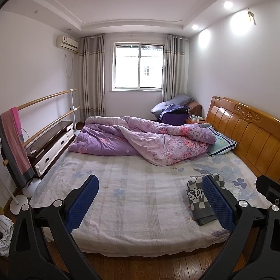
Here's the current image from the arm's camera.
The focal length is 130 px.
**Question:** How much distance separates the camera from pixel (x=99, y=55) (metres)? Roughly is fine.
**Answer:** 2.88 m.

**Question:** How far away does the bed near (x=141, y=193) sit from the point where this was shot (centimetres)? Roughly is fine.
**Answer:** 89 cm.

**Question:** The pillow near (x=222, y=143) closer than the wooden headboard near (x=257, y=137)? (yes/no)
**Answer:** No.

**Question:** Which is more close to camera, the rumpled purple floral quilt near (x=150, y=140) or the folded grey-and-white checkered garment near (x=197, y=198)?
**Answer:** The folded grey-and-white checkered garment.

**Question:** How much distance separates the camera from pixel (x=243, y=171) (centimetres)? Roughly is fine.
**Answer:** 99 cm.

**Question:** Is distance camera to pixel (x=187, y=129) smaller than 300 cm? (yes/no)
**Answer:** Yes.

